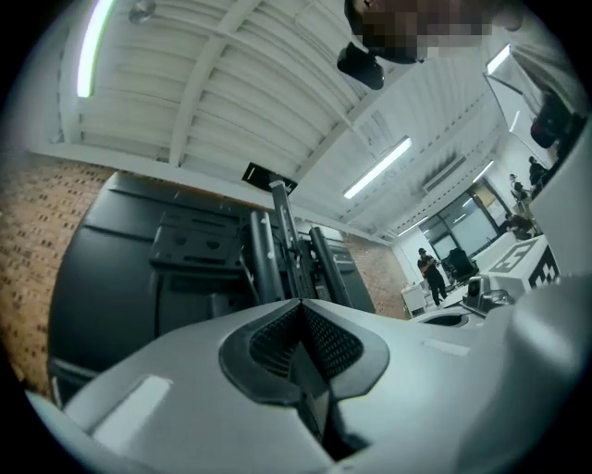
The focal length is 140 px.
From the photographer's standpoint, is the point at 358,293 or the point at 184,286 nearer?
the point at 184,286

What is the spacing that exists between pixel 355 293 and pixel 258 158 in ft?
5.315

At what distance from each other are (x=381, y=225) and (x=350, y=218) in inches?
56.99

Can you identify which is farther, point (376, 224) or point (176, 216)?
point (376, 224)

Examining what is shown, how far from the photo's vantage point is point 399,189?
2405mm

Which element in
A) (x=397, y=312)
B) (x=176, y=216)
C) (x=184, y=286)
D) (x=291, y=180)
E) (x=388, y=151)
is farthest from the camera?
(x=397, y=312)

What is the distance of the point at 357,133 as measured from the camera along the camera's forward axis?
1.336 meters

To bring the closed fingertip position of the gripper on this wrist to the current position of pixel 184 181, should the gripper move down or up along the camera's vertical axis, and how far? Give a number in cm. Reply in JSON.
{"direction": "up", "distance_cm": 57.2}

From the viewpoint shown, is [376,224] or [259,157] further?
[376,224]

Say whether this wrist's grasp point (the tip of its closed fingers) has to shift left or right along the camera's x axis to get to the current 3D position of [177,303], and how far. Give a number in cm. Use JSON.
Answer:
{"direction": "left", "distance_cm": 25.5}

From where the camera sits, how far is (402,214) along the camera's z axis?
10.653ft

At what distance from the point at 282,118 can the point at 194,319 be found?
1.645 m

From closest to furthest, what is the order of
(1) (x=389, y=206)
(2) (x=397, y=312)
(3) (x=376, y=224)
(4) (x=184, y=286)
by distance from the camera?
(4) (x=184, y=286)
(2) (x=397, y=312)
(1) (x=389, y=206)
(3) (x=376, y=224)

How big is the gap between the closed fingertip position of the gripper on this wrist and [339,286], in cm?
29.0

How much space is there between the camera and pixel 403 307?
2.475 metres

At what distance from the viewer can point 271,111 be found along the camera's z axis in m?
1.084

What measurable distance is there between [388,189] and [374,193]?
0.947 ft

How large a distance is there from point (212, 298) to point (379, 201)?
10.201ft

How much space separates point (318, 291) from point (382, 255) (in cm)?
371.8

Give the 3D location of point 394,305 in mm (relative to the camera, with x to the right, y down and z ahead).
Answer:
(1939, 1435, 2286)

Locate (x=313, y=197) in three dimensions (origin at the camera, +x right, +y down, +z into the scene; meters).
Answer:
(0.240, -0.572, 2.150)

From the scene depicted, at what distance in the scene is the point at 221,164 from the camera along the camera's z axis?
54.83 inches

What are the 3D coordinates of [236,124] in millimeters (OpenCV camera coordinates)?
(-607, -1079, 1098)

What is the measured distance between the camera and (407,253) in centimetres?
366.8

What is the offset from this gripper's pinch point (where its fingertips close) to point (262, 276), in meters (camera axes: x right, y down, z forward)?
(-0.076, 0.028, 0.144)

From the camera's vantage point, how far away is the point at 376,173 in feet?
4.897

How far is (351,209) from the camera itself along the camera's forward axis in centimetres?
267.7
